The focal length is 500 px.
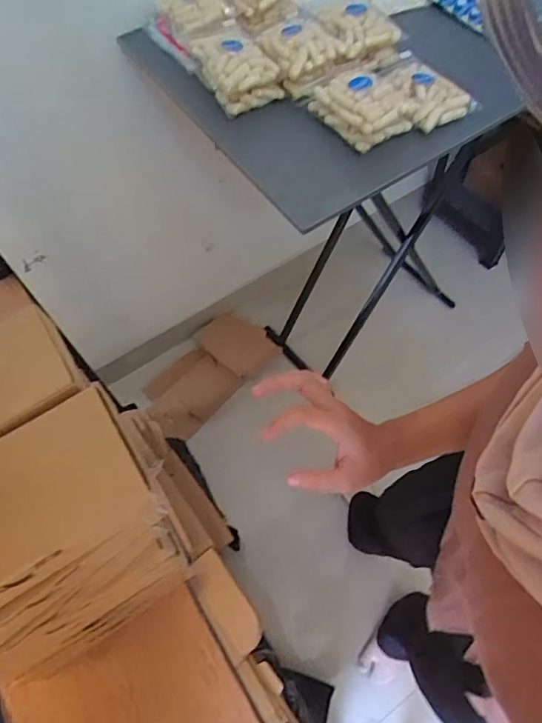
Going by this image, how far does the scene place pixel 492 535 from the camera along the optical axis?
27.4 centimetres

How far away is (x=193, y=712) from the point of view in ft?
1.778

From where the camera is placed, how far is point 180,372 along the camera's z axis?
1.500 m

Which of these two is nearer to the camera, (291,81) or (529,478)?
(529,478)

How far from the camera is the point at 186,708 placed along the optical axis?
0.544 meters

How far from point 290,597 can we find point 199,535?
4.688 feet

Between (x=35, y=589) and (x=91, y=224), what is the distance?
92.0 cm

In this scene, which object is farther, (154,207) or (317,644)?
(317,644)

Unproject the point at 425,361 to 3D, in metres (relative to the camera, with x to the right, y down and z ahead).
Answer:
(0.519, 0.001, 1.684)

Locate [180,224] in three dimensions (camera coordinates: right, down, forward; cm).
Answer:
(-22.4, -33.9, 123.5)

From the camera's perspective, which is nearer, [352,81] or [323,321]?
[352,81]

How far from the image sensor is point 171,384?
4.885ft

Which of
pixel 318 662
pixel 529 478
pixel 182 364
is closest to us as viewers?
pixel 529 478

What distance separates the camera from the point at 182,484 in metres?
1.156

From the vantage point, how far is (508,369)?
0.462m

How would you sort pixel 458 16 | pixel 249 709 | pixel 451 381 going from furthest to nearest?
pixel 451 381 > pixel 458 16 > pixel 249 709

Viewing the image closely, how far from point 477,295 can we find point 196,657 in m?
1.456

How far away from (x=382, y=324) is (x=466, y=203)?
1.565 feet

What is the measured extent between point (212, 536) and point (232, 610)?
6.17 inches

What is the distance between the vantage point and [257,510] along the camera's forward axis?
1.949m

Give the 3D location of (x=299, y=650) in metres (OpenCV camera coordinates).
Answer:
(0.129, 1.310, 2.270)

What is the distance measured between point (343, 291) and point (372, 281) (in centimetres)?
9.3

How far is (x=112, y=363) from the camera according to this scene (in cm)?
150.6
